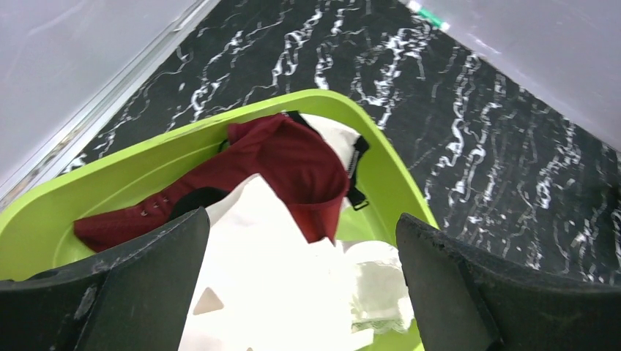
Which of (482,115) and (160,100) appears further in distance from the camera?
(482,115)

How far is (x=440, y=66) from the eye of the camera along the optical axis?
1.660 ft

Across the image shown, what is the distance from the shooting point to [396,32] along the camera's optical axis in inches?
19.70

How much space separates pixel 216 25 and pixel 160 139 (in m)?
0.220

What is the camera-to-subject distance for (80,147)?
0.329m

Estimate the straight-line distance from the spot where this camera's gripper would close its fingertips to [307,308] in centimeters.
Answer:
11.7

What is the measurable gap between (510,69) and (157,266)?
64.8 centimetres

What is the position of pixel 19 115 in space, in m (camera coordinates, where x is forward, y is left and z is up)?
(0.291, 0.265, 0.058)

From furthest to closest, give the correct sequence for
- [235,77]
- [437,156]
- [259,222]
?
[437,156] → [235,77] → [259,222]

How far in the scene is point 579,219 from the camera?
49.5cm

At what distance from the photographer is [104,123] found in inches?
13.41

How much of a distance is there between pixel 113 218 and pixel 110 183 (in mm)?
38

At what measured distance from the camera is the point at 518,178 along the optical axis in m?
0.484

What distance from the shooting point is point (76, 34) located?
295mm

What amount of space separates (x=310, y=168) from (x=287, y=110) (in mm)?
66

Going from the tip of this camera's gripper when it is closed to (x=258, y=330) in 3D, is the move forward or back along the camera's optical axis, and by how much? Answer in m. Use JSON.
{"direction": "forward", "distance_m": 0.061}

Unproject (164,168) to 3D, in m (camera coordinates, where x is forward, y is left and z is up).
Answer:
(0.304, 0.135, 0.010)

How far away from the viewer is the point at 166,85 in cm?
37.0

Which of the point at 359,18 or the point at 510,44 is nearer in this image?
the point at 359,18

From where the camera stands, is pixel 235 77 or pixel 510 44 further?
pixel 510 44

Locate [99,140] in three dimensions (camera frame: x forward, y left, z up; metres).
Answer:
(0.332, 0.217, 0.040)

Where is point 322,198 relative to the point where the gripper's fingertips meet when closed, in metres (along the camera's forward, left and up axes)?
(0.151, -0.019, 0.000)

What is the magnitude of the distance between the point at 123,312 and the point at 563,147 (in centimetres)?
67.2

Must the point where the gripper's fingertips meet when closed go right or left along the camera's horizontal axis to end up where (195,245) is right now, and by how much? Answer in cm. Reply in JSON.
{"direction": "left", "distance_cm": 4.4}

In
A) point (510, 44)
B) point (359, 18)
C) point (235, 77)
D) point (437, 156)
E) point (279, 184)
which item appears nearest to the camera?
point (279, 184)

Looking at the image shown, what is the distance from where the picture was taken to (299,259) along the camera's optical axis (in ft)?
0.762

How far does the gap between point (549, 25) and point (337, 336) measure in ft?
1.809
